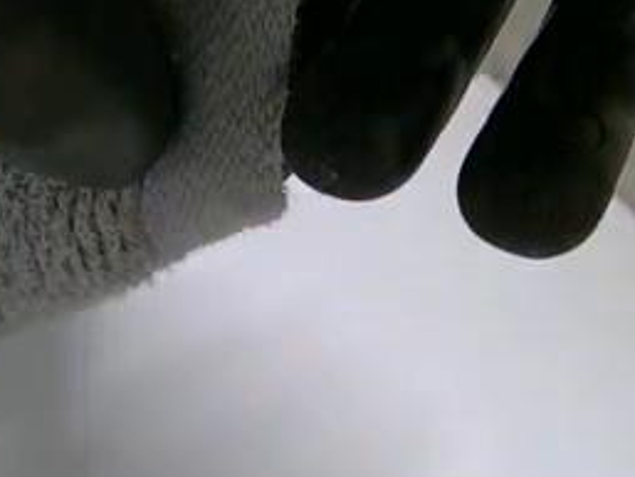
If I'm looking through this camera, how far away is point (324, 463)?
around 27.4cm
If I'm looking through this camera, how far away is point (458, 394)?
around 33.9cm
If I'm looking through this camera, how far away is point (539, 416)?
around 36.5cm
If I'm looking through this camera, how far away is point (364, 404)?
around 30.4cm
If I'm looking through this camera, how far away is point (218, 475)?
around 24.7cm
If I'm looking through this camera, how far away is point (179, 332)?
around 27.8cm
